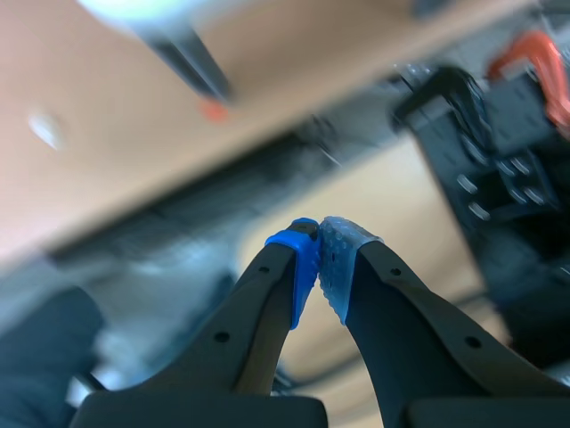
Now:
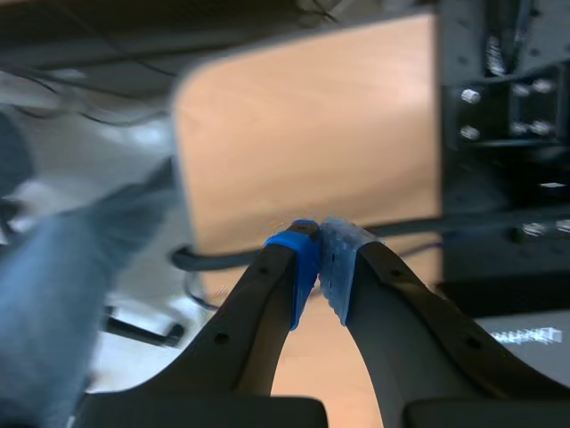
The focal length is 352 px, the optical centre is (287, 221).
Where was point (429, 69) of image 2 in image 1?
[427, 174]
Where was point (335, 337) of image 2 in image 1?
hidden
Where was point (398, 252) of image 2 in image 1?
hidden
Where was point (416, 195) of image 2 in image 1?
[456, 272]
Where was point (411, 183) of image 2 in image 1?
[447, 263]
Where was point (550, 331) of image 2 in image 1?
out of view
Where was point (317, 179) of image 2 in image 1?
hidden
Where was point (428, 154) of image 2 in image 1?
[453, 236]
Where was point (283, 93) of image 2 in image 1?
hidden
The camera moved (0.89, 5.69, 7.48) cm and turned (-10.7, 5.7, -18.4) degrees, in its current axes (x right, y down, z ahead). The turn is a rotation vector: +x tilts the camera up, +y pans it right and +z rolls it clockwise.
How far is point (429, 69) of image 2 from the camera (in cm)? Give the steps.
Same point in image 1: (427, 174)
Lens distortion: small
Without the rotation = (427, 174) rotated by (10.7, -5.7, 18.4) degrees = (410, 151)
Parallax in y = 151 - 69 = 82 px
Pixels from centre = 151 - 221 = -70 px
Depth = (focal length * move down - pixels from centre * move ahead) / parallax = (352 * 5.69 - (-70) * 7.48) / 82 = (2002.88 - (-523.6)) / 82 = 2526.48 / 82 = 30.8 cm
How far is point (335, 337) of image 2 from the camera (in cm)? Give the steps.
Same point in image 1: hidden, so can't triangulate
Depth: about 37.1 cm
